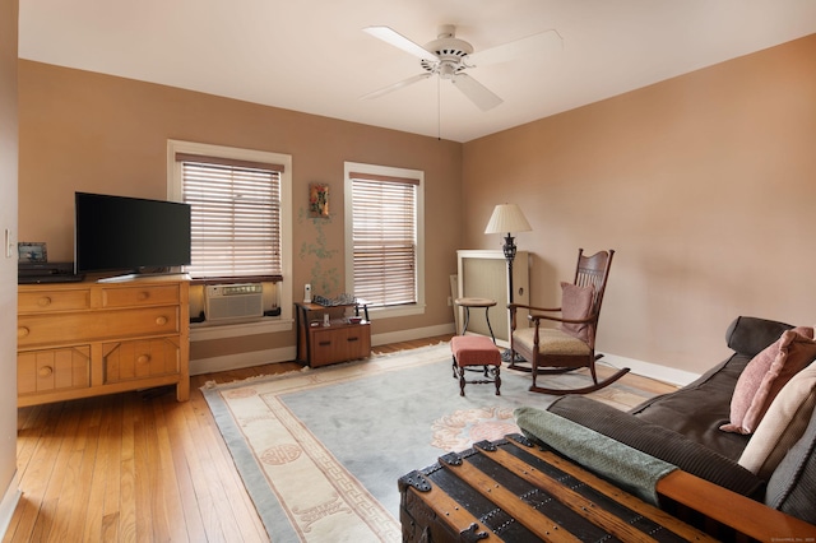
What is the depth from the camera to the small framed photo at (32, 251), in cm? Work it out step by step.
Opposite edges: (17, 252), (47, 252)
Actual size parallel to the image plane ≈ 22.8 cm
Size in pixels = 47 - 17 = 30 px
Focal length ≈ 390 px
Distance from the camera = focal length × actual size / size in pixels = 390 × 22.8 / 30 = 296.4 cm
